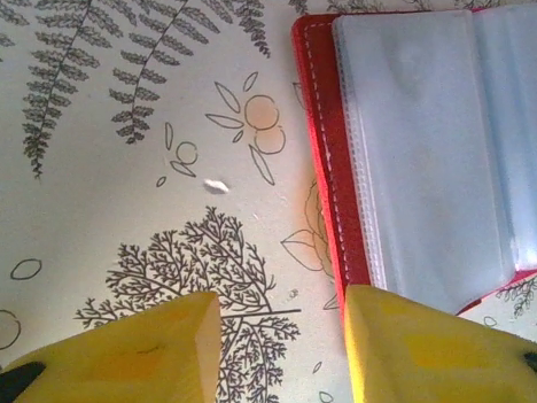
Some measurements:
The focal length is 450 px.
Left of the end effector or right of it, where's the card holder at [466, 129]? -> right
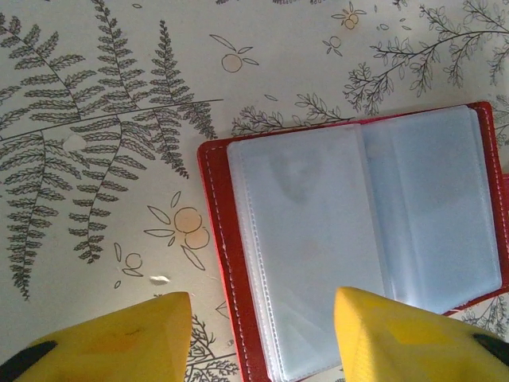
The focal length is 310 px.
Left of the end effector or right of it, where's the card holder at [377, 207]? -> right
